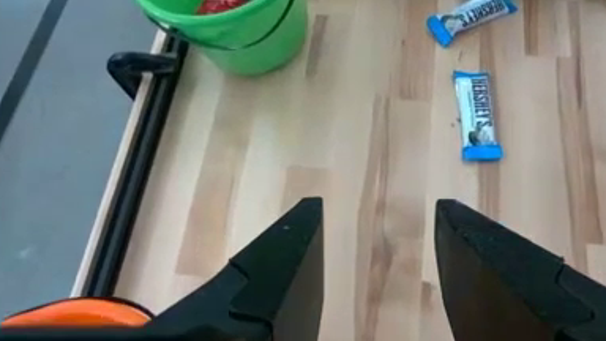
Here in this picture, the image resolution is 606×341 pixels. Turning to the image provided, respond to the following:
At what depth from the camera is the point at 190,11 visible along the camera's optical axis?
0.520m

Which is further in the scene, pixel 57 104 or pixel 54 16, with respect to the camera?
pixel 54 16

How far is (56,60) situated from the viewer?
5.723 feet

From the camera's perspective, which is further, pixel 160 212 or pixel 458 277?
pixel 160 212

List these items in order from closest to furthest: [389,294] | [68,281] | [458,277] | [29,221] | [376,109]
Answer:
[458,277] < [389,294] < [376,109] < [68,281] < [29,221]

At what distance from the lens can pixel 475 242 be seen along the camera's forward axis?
83 millimetres

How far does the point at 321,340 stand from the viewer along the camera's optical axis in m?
0.427

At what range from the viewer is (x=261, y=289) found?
6.8 centimetres

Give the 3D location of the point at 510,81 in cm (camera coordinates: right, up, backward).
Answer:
(20.0, 8.6, -47.6)

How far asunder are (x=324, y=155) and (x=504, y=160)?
6.49 inches

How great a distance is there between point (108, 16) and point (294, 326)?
1914 millimetres

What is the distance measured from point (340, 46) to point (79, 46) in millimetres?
1483

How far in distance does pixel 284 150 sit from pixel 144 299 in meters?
0.183

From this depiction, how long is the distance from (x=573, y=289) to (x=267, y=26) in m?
0.398

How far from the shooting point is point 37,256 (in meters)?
1.477

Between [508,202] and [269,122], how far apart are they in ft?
0.783

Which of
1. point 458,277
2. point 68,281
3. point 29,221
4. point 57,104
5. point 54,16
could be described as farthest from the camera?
point 54,16

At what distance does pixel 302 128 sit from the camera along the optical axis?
1.654 feet

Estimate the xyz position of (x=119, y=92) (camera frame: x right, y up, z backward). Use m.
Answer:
(-0.579, 0.249, -1.637)

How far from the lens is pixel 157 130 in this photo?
53.1 centimetres

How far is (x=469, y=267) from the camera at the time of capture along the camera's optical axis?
0.085 meters

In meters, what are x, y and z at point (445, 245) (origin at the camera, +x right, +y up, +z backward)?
(0.027, -0.014, -0.097)

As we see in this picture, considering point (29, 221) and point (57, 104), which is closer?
point (29, 221)
